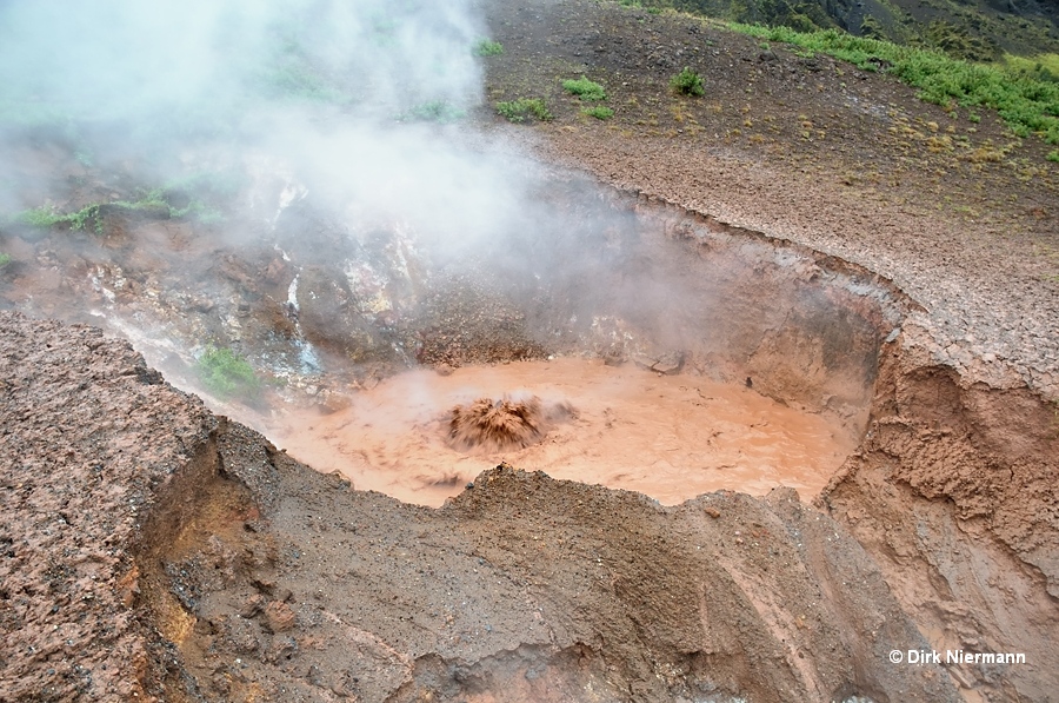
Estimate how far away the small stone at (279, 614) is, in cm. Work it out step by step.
Opposite edges: (278, 600), (278, 632)
True size ≈ 16.1 cm
Apparent size = 632 − 600 = 32 px
Focal length ≈ 710 px
Depth = focal length × true size / apparent size = 710 × 16.1 / 32 = 357.2 cm
